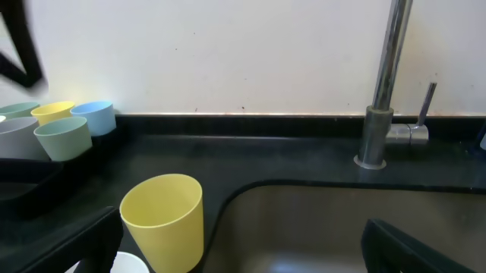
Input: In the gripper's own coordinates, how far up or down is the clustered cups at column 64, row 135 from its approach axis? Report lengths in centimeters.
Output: You'd move 10.1 centimeters down.
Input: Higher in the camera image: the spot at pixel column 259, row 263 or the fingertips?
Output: The fingertips are higher in the camera image.
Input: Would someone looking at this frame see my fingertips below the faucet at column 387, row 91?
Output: Yes.
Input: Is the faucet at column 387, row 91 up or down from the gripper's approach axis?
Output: Move down.
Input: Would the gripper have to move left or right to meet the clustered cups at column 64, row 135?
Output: Confirmed: left.
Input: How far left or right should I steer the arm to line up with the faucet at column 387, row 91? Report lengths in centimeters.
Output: It comes to 20.0 centimeters right.
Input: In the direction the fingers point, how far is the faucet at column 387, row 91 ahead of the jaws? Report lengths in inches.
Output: 10.8 inches ahead.
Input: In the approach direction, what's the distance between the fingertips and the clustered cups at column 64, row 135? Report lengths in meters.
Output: Roughly 0.266 meters.
